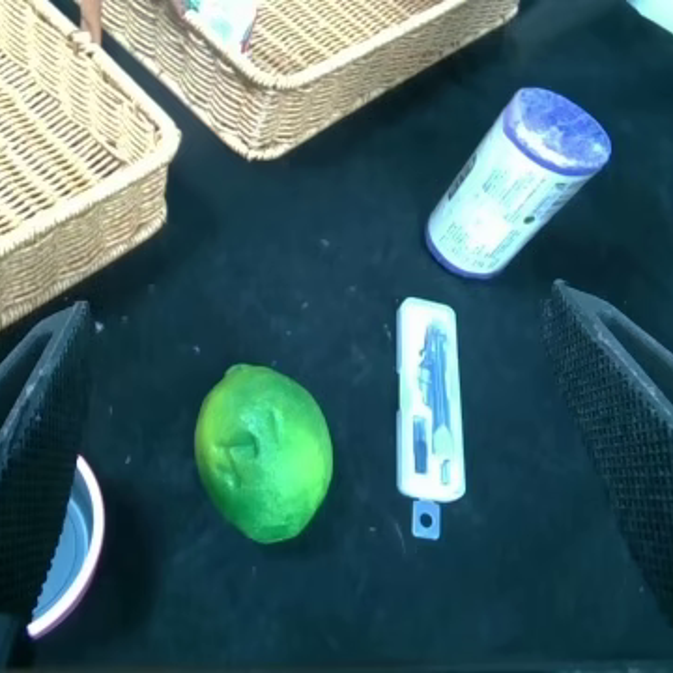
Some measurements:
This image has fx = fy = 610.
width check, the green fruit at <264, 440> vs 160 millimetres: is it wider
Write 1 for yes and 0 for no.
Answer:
0
